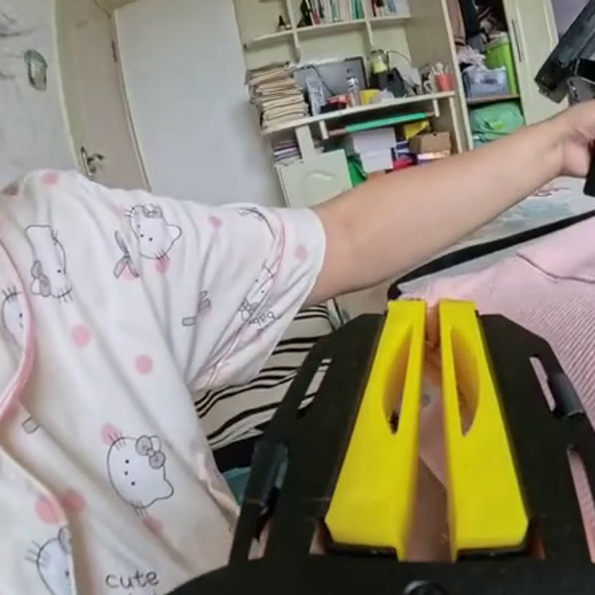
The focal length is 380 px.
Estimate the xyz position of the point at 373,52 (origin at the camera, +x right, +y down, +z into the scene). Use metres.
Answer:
(0.561, -2.304, 3.096)

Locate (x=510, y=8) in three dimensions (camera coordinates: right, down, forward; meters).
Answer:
(1.677, -2.697, 2.449)

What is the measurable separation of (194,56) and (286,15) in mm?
970

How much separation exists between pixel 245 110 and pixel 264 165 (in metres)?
0.579

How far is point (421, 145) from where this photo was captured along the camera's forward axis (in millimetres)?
2974

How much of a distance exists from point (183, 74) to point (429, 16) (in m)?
2.377

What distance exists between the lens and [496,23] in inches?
104.80

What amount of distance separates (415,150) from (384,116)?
0.413m

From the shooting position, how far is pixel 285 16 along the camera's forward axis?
3200mm

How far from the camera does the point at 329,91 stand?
3.122 metres

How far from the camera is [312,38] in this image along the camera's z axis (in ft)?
10.600

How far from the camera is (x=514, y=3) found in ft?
7.973

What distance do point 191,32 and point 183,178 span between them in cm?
145.6

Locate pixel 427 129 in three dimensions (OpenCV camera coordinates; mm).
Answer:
(1117, -1586, 3152)

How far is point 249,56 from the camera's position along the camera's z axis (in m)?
3.399

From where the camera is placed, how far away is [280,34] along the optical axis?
3133 mm

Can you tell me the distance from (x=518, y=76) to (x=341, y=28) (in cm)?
176.3

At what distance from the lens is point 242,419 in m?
0.701
